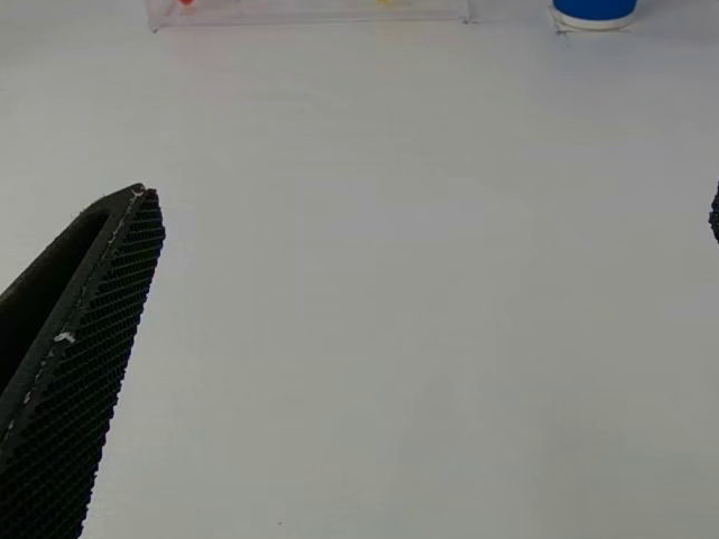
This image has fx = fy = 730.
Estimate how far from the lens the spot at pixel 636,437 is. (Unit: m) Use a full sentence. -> The spot at pixel 636,437 has a depth from the camera of 0.254 m.
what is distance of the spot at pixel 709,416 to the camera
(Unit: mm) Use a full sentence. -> The camera sees the spot at pixel 709,416 at a depth of 259 mm.
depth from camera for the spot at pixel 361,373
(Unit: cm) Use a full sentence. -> The range from the camera to the spot at pixel 361,373 is 28.2 cm.
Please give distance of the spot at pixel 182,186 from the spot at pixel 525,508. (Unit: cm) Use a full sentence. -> The vector from the spot at pixel 182,186 to the spot at pixel 525,508 has a length of 23.9 cm.
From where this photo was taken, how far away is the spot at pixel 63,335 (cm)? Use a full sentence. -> The camera is separated from the spot at pixel 63,335 by 9.1 cm.
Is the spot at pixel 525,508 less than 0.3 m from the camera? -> Yep
